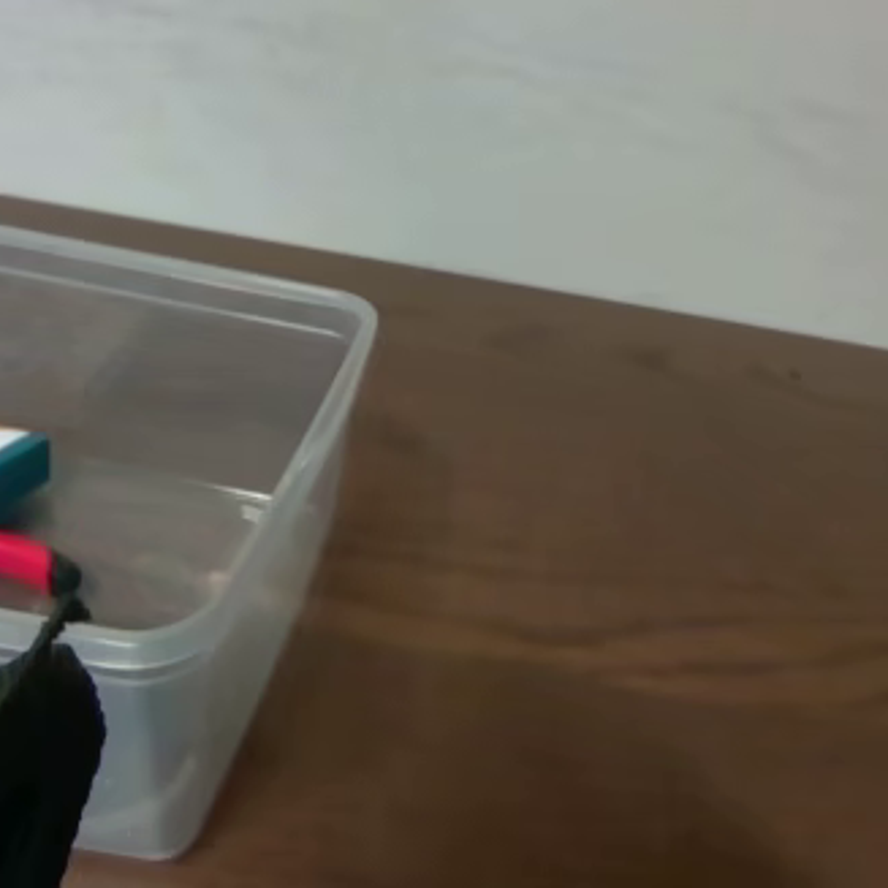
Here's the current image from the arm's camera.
Is the container at (177, 362) within a radius of 130mm around the gripper fingertips? Answer yes or no.
no
